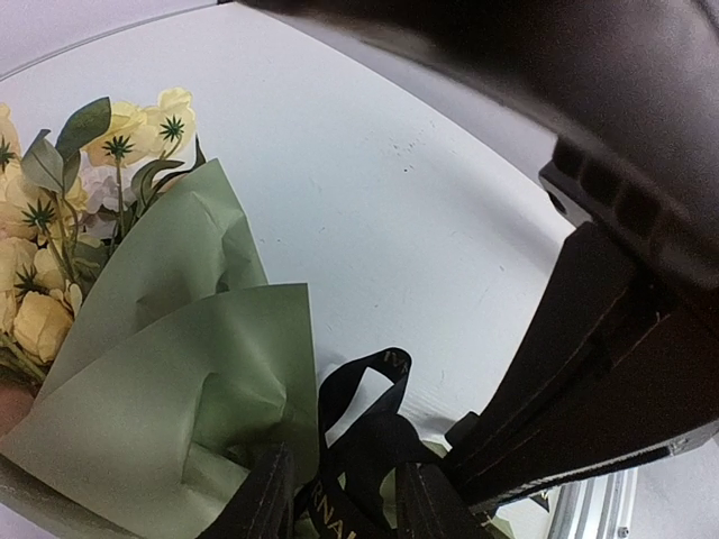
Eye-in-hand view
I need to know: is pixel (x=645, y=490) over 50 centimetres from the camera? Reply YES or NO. NO
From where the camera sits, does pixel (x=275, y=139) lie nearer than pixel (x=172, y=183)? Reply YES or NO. NO
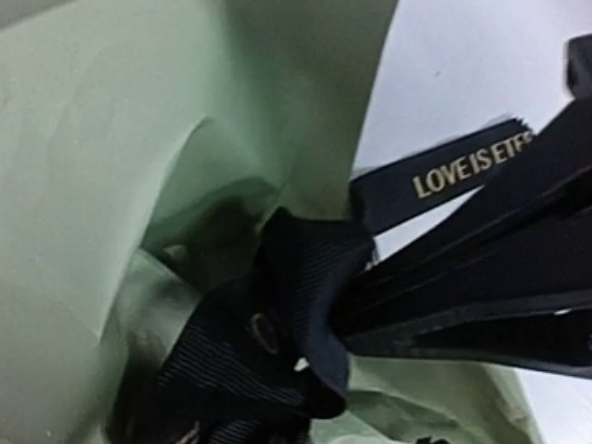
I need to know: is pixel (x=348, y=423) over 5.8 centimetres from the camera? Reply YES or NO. YES
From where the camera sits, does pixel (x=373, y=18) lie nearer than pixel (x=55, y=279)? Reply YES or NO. NO
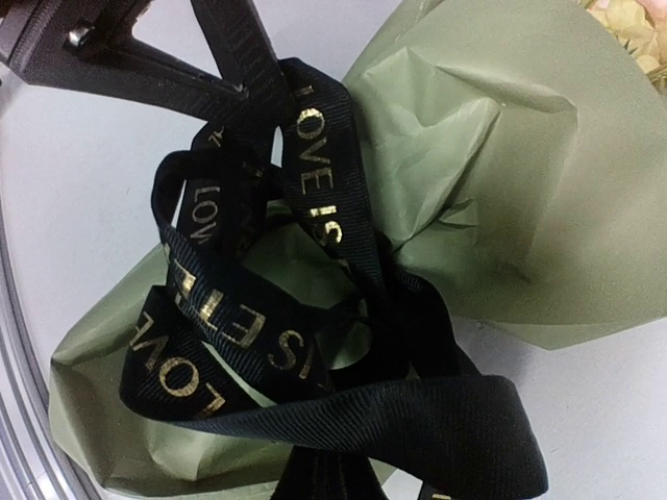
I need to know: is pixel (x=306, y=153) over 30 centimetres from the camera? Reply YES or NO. NO
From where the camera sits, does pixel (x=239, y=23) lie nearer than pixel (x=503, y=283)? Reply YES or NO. YES
